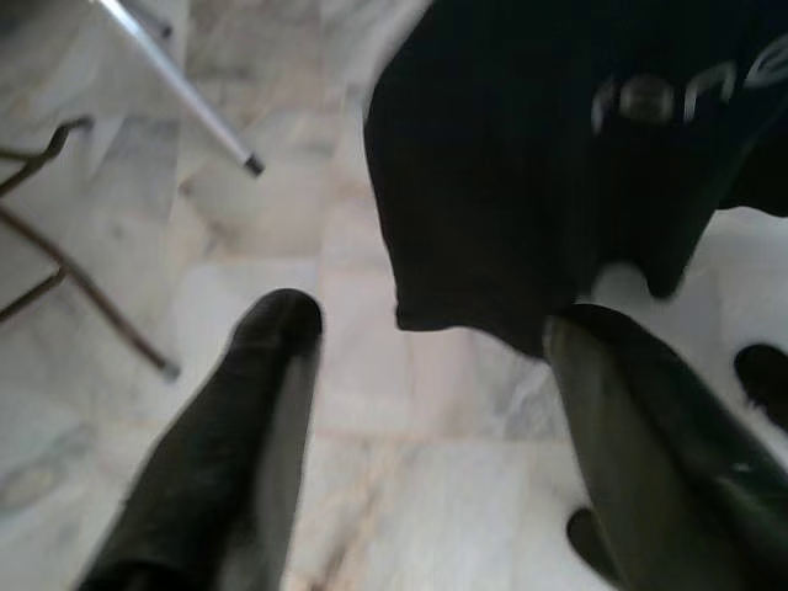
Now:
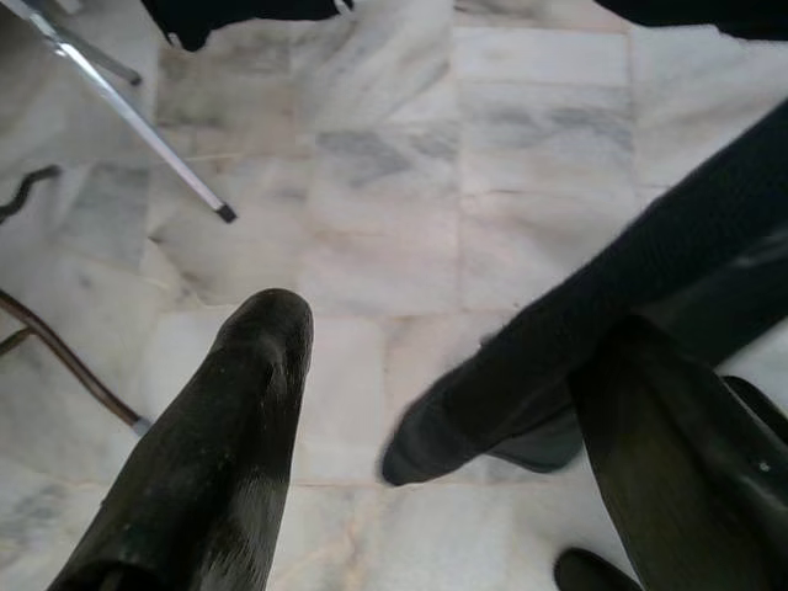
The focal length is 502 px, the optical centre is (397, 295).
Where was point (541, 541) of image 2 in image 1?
[555, 499]
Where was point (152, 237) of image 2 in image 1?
[181, 189]
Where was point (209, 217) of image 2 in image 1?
[237, 169]
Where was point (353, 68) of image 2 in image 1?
[385, 18]
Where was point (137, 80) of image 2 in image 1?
[167, 31]
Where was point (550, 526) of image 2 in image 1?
[566, 485]
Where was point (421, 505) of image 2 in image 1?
[437, 458]
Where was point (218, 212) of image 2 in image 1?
[246, 164]
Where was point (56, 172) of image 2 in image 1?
[89, 123]
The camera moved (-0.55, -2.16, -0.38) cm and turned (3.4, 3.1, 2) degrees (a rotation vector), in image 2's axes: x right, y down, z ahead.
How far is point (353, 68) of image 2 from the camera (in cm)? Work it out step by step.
Same point in image 1: (385, 18)
Lens distortion: small
With the camera's turn undone = (385, 18) rotated by (-3.4, -3.1, -2) degrees = (350, 56)
Parallax in y = 56 - 68 = -12 px
Pixels from centre = 56 - 295 = -239 px
Depth = (focal length * move down - pixels from centre * move ahead) / parallax = (502 * (-2.16) - (-239) * (-0.38)) / (-12) = (-1084.32 - 90.82) / (-12) = -1175.14 / (-12) = 97.9 cm
